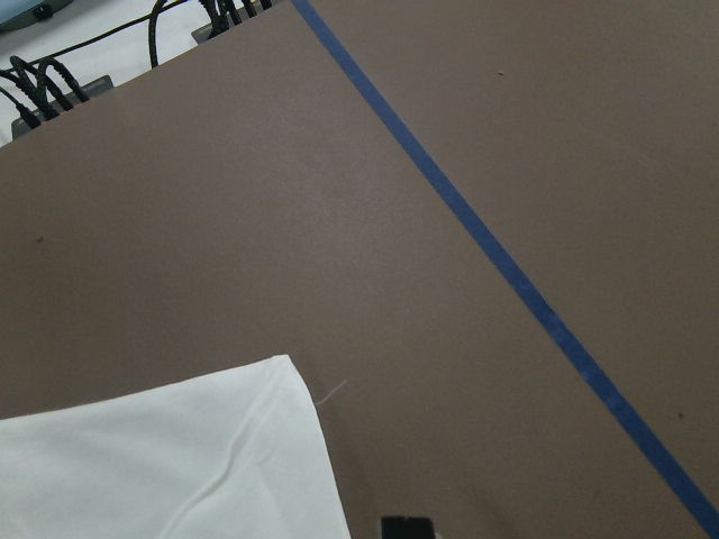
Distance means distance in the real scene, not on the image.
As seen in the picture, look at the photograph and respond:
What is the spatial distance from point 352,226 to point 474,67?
13.5cm

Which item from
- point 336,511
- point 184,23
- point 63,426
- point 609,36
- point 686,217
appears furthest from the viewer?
point 184,23

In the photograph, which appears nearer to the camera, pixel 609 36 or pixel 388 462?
pixel 388 462

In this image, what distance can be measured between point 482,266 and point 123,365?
197 mm

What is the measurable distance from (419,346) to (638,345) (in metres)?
0.108

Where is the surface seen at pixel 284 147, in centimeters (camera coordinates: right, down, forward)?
(-4.7, -7.4, 31.8)

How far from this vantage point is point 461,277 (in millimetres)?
277

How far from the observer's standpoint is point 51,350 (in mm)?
277

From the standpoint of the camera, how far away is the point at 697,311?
26.2 cm

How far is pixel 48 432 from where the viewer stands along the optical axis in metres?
0.259

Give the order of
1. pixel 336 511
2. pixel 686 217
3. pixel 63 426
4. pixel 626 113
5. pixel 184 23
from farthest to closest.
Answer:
1. pixel 184 23
2. pixel 626 113
3. pixel 686 217
4. pixel 63 426
5. pixel 336 511

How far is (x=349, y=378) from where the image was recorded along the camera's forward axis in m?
0.261

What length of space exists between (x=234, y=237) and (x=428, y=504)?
0.173m

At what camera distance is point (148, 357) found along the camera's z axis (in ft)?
0.893

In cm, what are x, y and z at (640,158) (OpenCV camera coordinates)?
(16.0, -6.3, 29.7)

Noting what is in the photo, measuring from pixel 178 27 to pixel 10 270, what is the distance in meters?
0.292

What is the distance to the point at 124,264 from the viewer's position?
11.58 inches

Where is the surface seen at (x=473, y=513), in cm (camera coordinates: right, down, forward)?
(5.1, 11.1, 23.4)

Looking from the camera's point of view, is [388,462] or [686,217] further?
[686,217]

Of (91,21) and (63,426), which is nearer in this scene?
(63,426)

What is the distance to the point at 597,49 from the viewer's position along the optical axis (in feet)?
1.083

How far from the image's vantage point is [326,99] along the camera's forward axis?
33.0 centimetres

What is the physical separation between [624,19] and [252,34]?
0.810ft
